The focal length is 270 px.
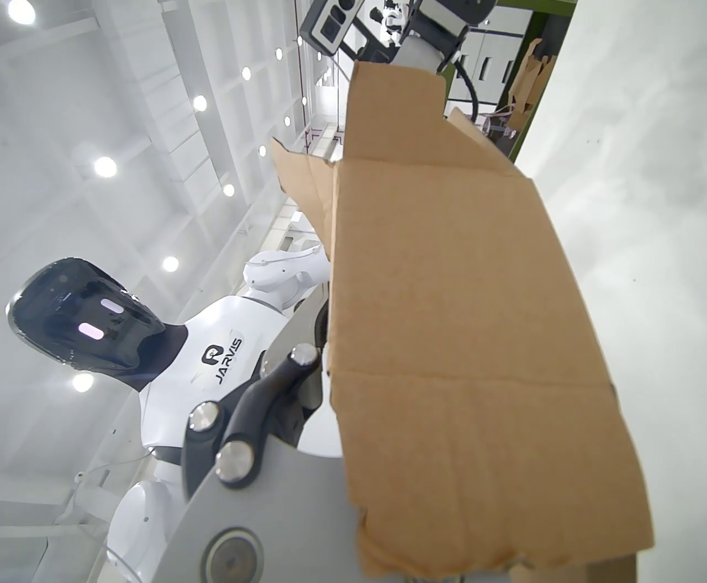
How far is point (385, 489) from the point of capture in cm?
4.8

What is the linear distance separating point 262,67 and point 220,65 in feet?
3.776

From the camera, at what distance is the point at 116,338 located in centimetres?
42.9

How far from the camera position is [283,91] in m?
6.072

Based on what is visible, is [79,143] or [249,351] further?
[79,143]

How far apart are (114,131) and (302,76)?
493.8 cm

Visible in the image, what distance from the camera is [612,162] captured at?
287mm

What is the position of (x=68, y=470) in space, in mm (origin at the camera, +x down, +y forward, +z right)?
(2757, 3334, -3923)

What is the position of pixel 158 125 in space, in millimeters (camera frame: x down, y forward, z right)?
(-2350, 3831, -2780)

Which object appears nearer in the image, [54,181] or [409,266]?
[409,266]

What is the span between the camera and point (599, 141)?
1.009 ft

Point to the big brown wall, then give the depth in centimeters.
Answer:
[452,302], 6.7 centimeters

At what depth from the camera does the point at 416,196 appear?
8.7cm

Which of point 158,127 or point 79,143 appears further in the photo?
point 158,127

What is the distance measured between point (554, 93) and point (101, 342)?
0.865 meters

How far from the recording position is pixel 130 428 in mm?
3992

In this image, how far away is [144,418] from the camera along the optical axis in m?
0.397

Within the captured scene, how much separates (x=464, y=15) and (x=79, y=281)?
1.979 ft
